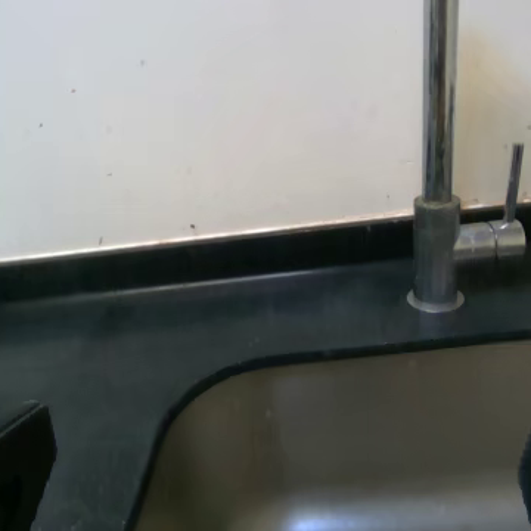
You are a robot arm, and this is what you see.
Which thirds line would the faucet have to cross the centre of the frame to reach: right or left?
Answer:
left
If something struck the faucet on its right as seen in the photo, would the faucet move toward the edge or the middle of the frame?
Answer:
the middle
